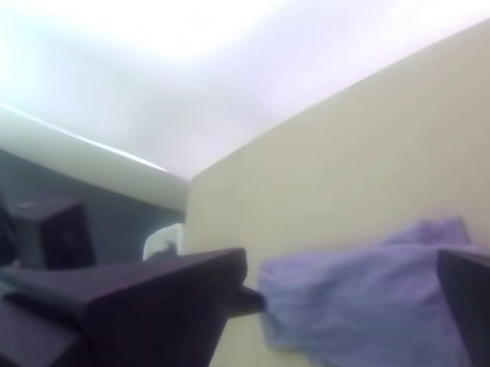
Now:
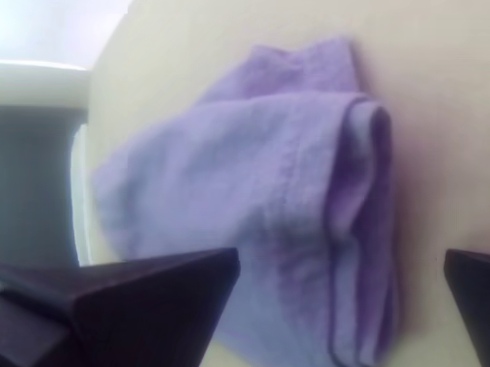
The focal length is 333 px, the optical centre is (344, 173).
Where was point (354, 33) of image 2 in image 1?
[464, 214]
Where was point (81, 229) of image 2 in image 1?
hidden
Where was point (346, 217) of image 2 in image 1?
hidden
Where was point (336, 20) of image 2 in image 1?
[453, 205]
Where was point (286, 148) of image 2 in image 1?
hidden
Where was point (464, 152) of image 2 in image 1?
out of view
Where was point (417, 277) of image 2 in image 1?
out of view
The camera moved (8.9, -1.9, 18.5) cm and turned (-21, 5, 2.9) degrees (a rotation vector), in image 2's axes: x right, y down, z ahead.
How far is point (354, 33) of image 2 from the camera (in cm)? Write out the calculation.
Same point in image 1: (464, 214)
Lens distortion: too large to triangulate
Estimated depth ≈ 14.9 cm
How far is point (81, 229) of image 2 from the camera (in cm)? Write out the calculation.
Same point in image 1: hidden, so can't triangulate
Estimated depth ≈ 81.5 cm
